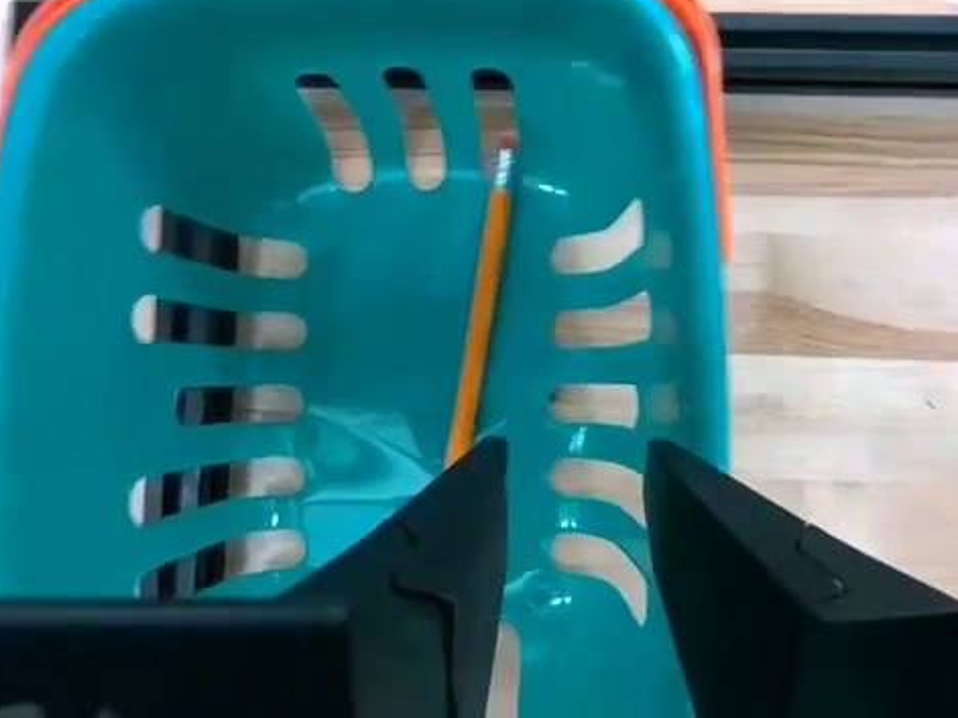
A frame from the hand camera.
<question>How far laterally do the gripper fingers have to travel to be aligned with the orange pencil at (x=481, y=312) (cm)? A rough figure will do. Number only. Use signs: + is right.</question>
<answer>-3</answer>
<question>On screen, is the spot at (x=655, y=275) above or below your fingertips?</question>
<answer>above</answer>
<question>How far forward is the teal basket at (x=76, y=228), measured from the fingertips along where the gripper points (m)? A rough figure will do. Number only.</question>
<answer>0.07</answer>
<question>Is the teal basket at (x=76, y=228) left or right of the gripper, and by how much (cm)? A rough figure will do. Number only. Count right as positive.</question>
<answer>-12</answer>
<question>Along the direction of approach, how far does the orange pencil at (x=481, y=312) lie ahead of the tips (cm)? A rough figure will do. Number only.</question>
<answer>13</answer>
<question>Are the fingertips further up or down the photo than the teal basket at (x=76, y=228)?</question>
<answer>down</answer>
